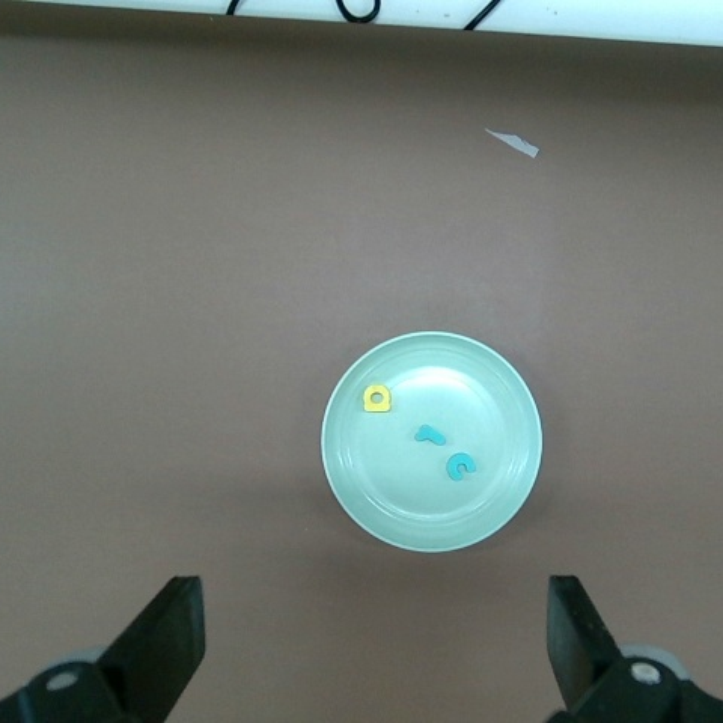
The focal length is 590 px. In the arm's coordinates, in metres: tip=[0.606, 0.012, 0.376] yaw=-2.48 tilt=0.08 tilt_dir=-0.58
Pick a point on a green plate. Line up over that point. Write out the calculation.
Green plate: at (431, 473)
Spot straight below the gripper: (415, 431)
Gap right in the image ≈ 0.013 m
Gap up in the image ≈ -0.040 m
Image right, in the arm's axes = (cos(yaw), sin(yaw)) = (cos(-2.48), sin(-2.48)) = (-0.789, -0.614)
Image up, in the arm's axes = (-sin(yaw), cos(yaw)) = (0.614, -0.789)
Move = gap right · image right + gap up · image up = 0.013 · (-0.789, -0.614) + (-0.040) · (0.614, -0.789) = (-0.035, 0.024) m
New position = tip + move = (0.606, 0.012) + (-0.035, 0.024) = (0.571, 0.036) m
Distance to move = √((-0.035)² + 0.024²) = 0.042 m
Already lined up (within 0.02 m)? 0.042 ≥ 0.02, so no
